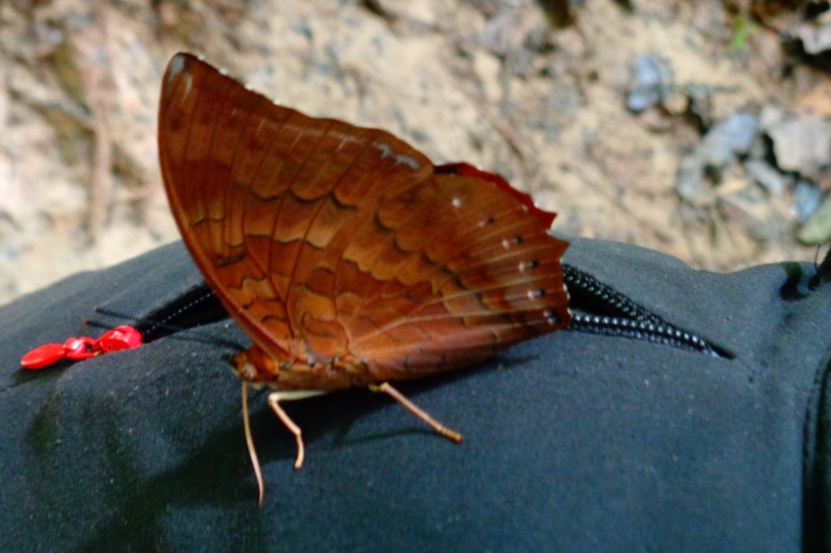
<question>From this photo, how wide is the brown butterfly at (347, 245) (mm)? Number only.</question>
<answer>54</answer>
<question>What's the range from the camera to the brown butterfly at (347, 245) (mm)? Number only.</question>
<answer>151</answer>
